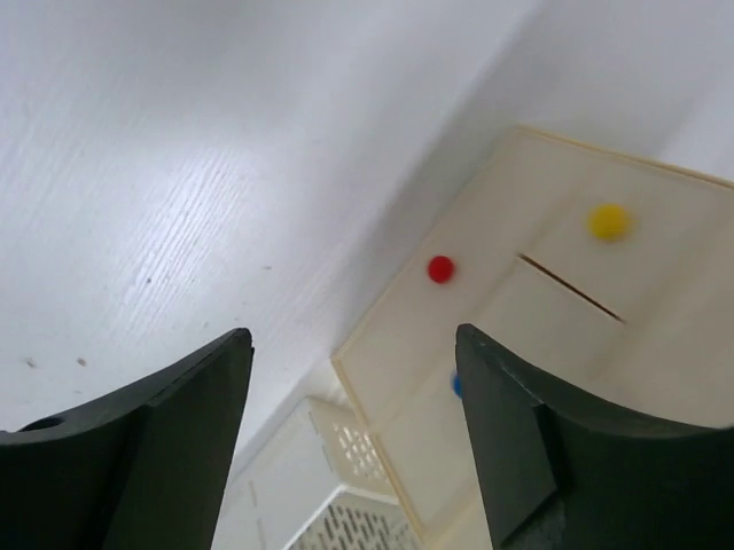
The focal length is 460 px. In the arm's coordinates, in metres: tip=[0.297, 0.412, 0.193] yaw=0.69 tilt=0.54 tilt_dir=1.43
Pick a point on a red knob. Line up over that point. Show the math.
Red knob: at (442, 268)
Spot straight below the gripper: (252, 189)
Error right in the image ≈ 0.111 m
Error up in the image ≈ -0.058 m
Image right, in the arm's axes = (cos(yaw), sin(yaw)) = (cos(0.69), sin(0.69)) = (0.771, 0.637)
Image up, in the arm's axes = (-sin(yaw), cos(yaw)) = (-0.637, 0.771)
Move = error right × image right + error up × image up = 0.111 × (0.771, 0.637) + (-0.058) × (-0.637, 0.771) = (0.123, 0.026) m
Goal = tip + move = (0.297, 0.412) + (0.123, 0.026) = (0.420, 0.438) m
Distance to move = √(0.123² + 0.026²) = 0.126 m
Lined up before the move (within 0.02 m)? 0.126 ≥ 0.02, so no
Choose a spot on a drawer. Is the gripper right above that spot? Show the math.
Drawer: at (673, 209)
Spot straight below the gripper: (252, 189)
Error right in the image ≈ 0.172 m
Error up in the image ≈ 0.011 m (measured parallel to the ground, though from here the point appears below the landing spot)
Image right, in the arm's axes = (cos(yaw), sin(yaw)) = (cos(0.69), sin(0.69)) = (0.771, 0.637)
Image up, in the arm's axes = (-sin(yaw), cos(yaw)) = (-0.637, 0.771)
Move = error right × image right + error up × image up = 0.172 × (0.771, 0.637) + 0.011 × (-0.637, 0.771) = (0.126, 0.118) m
Goal = tip + move = (0.297, 0.412) + (0.126, 0.118) = (0.423, 0.530) m
Distance to move = √(0.126² + 0.118²) = 0.173 m
Lined up (within 0.02 m)? 0.173 ≥ 0.02, so no
